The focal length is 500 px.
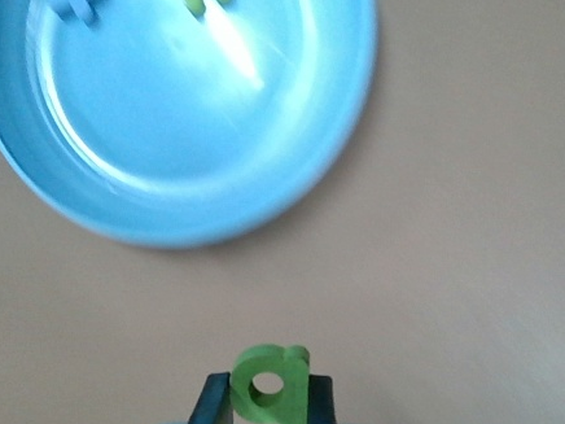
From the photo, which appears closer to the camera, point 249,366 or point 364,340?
point 249,366

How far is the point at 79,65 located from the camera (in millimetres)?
270

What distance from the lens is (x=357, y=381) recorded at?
25.8 centimetres

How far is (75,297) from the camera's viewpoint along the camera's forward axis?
278 millimetres

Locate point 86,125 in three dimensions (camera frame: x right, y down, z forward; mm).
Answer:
(-103, -45, 269)

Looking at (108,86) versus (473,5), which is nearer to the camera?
(473,5)

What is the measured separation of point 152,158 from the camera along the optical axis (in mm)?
264

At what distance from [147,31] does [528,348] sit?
9.96 inches

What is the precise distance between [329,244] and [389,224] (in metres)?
0.032

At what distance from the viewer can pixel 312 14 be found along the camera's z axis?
0.814 ft

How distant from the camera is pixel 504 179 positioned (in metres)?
0.245

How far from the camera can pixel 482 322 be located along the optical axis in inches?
9.79

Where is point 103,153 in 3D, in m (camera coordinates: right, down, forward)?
(-0.094, -0.030, 0.267)

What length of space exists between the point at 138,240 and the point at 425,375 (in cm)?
16.0

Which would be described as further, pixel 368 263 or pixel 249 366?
pixel 368 263

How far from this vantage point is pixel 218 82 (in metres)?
0.260

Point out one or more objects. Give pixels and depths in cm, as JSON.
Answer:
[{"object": "blue plate", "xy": [166, 113], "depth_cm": 26.4}]

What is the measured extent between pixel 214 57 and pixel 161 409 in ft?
0.623
